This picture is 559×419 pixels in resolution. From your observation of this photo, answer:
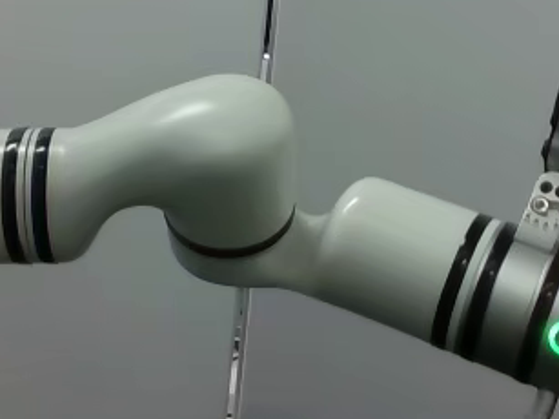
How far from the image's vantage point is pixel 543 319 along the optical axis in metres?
0.448

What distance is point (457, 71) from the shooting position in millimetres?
785

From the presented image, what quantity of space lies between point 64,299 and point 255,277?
29.8 centimetres

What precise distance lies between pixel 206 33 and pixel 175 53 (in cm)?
2.6

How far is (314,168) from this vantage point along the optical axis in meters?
0.774

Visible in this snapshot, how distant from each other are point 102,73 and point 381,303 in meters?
0.354

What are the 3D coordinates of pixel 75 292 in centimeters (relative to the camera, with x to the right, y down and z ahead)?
(-13.8, 5.6, 75.7)

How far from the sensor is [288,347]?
2.539 feet

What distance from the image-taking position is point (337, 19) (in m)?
0.776

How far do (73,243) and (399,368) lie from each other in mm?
377

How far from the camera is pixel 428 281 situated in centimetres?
46.4

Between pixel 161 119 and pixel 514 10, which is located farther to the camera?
pixel 514 10

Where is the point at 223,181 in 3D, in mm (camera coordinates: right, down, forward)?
(-23, -11, 446)

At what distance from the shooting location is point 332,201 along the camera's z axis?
30.51 inches

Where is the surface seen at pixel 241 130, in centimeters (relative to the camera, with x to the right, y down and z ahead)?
(-1.5, -3.2, 44.4)

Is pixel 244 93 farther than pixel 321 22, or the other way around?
pixel 321 22

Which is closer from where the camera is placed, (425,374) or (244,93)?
(244,93)

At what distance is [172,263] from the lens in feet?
2.512

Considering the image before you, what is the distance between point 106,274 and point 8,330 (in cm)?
7.4

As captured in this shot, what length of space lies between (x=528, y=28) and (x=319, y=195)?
19.7 cm

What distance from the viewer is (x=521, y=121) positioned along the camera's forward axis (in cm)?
79.0
